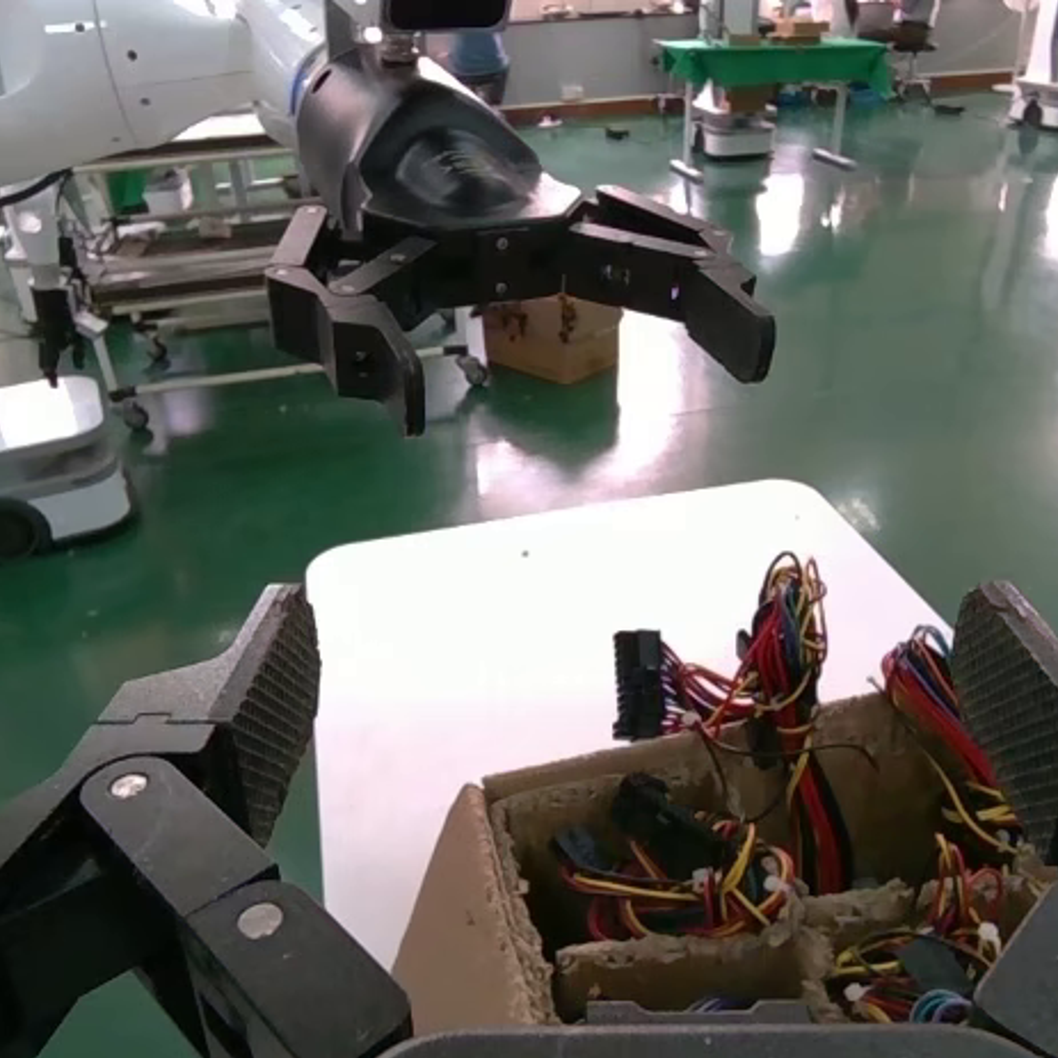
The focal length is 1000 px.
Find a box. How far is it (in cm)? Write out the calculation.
Pixel: (554, 332)
Edges: (485, 339), (618, 339)
Span in pixels = 618 - 485 = 133 px
Physical span ≈ 43.3 cm
Depth = focal length · physical span / span in pixels = 1000 · 43.3 / 133 = 325.6 cm
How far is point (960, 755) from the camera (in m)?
0.41
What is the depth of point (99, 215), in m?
3.27
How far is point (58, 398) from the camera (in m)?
2.41
